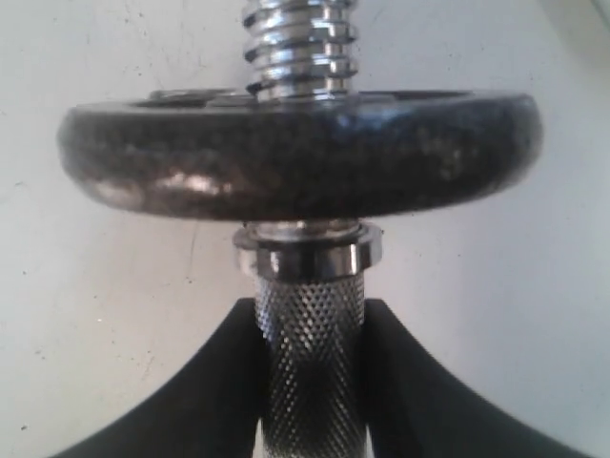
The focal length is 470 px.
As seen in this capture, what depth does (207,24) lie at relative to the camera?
0.437 feet

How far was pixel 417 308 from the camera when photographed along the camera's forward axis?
170 mm

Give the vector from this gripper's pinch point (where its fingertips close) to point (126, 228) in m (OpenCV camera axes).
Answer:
(-0.057, -0.025, 0.027)

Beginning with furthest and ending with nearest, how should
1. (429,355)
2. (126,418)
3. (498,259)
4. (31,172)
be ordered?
(498,259), (31,172), (429,355), (126,418)

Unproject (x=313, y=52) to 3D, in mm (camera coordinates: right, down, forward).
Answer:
(2, -27, 82)

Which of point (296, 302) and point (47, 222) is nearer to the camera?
point (296, 302)

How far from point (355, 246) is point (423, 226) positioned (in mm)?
88

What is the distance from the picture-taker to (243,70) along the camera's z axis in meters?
0.136

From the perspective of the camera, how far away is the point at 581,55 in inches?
6.37

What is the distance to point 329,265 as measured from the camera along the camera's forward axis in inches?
3.43

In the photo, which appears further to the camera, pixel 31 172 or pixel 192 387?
pixel 31 172

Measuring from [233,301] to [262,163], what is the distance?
4.18 inches

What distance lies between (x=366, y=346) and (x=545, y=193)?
11.1cm

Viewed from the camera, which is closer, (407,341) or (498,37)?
(407,341)

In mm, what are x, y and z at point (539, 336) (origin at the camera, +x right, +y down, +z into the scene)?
(90, 49, 180)

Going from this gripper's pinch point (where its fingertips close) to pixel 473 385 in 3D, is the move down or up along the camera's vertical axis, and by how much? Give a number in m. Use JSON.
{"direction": "down", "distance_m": 0.033}

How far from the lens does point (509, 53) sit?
0.509 feet

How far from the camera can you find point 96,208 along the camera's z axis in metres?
0.145

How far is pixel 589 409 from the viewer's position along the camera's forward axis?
18.6 cm

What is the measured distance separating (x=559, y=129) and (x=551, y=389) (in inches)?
3.88

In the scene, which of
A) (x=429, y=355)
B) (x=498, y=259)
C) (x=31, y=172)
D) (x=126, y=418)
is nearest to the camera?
(x=126, y=418)

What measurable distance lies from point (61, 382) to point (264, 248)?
10.5 cm

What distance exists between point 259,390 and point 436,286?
0.302 feet

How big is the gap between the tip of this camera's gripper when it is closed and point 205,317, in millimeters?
49

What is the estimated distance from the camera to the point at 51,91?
132 millimetres

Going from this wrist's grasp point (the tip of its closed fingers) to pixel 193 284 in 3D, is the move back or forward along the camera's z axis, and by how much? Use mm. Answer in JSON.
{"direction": "forward", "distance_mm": 33}

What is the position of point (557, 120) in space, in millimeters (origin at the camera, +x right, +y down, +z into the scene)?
(86, -30, 161)
